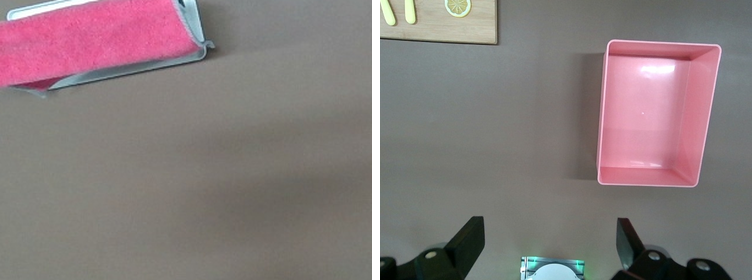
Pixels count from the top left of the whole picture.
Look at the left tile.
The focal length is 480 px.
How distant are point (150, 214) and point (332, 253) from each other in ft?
0.828

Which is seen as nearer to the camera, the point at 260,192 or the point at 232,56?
the point at 232,56

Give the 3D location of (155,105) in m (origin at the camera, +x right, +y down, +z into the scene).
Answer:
(-0.037, -0.045, 0.626)

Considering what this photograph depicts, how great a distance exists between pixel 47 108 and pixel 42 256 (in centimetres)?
21.6

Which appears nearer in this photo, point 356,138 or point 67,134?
point 356,138

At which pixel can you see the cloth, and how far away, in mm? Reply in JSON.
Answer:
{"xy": [67, 39], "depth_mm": 495}

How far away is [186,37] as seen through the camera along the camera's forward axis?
480 mm

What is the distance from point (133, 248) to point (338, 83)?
36.2 cm

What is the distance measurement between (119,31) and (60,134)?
0.234m

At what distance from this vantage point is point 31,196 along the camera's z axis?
27.70 inches

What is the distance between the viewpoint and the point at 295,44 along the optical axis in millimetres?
564

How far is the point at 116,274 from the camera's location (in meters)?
0.707

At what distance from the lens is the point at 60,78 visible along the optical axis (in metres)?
0.634

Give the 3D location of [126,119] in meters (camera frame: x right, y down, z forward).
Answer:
(-0.075, -0.027, 0.641)

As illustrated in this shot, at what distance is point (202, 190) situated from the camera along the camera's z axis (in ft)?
2.111

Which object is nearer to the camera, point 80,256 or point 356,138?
point 356,138

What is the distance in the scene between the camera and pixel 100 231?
69.4cm

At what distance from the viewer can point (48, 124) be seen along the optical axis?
66.8 cm
